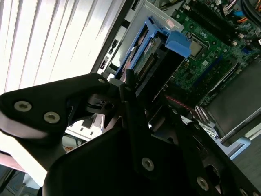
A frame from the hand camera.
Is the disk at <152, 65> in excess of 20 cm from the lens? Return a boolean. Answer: False
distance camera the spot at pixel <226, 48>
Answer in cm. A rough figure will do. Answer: Roughly 41 cm
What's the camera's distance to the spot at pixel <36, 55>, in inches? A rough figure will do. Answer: Roughly 18 in
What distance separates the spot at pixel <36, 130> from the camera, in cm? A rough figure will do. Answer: Roughly 6 cm
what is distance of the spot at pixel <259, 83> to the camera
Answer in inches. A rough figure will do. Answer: Roughly 15 in
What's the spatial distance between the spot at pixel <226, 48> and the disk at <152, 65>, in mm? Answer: Roughly 383 mm
